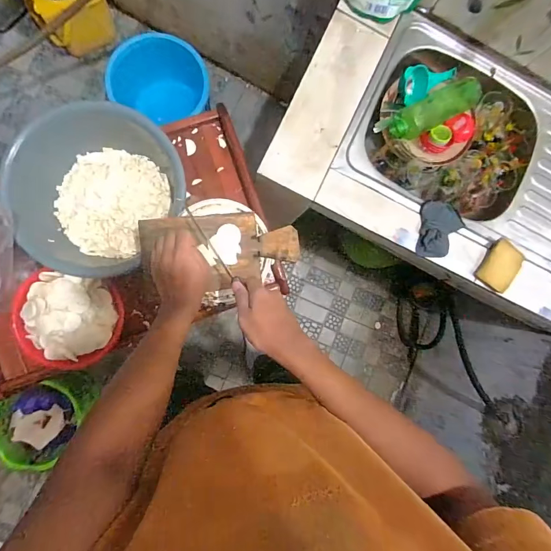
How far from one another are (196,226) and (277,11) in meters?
0.756

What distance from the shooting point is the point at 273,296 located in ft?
1.581

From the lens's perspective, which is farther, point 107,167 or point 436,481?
point 107,167

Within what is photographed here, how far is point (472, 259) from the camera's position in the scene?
78.9 centimetres

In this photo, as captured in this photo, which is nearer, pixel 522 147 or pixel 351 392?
pixel 351 392

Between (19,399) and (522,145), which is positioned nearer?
(522,145)

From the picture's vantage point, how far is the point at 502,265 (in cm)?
77.9

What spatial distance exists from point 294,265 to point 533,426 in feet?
2.839

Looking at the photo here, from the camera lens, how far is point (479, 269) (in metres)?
0.792

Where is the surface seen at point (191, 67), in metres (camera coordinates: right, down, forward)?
(-0.274, -0.680, 1.169)

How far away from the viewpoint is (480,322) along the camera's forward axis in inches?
42.53

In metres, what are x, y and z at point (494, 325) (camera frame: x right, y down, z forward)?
(0.629, 0.142, 1.040)

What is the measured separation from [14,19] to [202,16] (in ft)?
2.264

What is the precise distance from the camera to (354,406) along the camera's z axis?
0.400 metres

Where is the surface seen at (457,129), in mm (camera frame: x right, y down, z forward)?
(413, -331, 811)

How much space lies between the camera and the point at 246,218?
0.606 meters

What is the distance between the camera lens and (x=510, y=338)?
39.12 inches

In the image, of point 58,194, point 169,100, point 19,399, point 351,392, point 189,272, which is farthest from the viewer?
point 169,100

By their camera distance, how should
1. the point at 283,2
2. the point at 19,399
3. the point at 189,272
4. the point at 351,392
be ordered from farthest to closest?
the point at 19,399 → the point at 283,2 → the point at 189,272 → the point at 351,392

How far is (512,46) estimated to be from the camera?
766 millimetres

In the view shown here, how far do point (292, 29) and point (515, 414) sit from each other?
1.200m

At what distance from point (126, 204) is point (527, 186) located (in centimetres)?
87.2

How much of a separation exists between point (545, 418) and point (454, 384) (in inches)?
11.39
